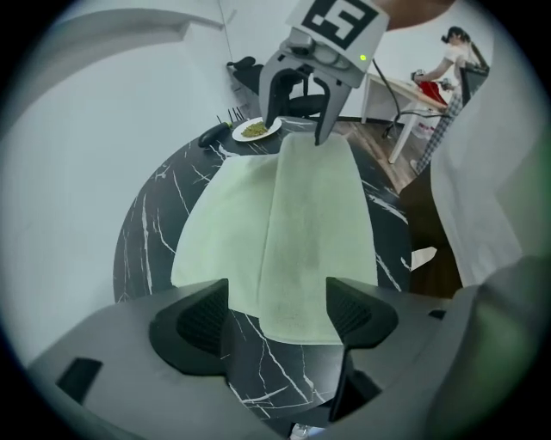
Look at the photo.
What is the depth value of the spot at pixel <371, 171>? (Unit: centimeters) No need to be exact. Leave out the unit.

22

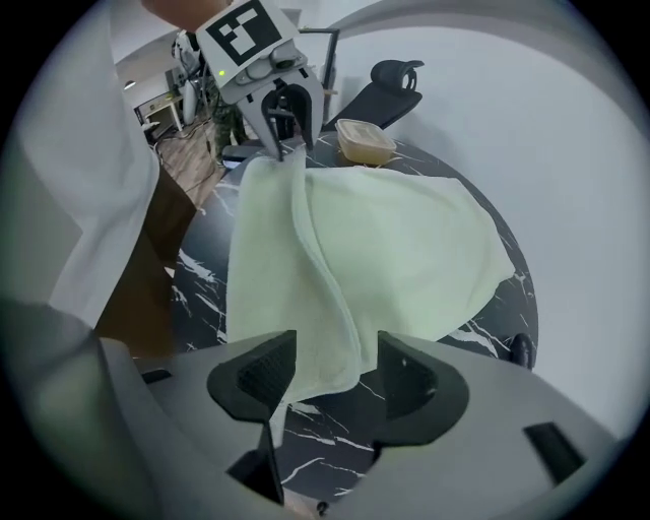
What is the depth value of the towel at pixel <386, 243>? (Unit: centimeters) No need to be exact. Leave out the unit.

20

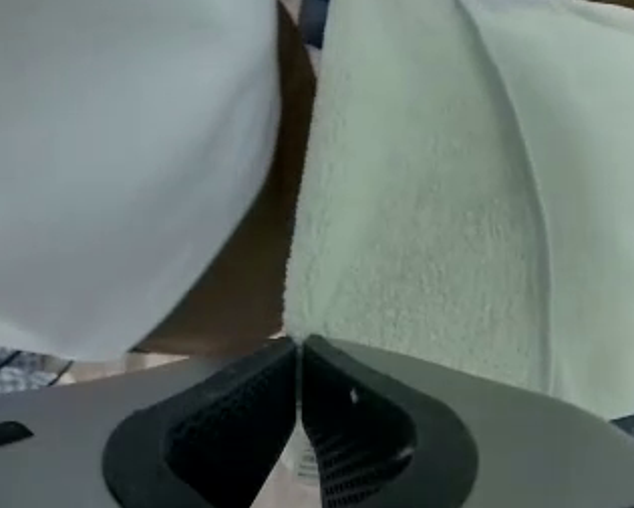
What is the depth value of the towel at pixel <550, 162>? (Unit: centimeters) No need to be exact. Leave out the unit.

15

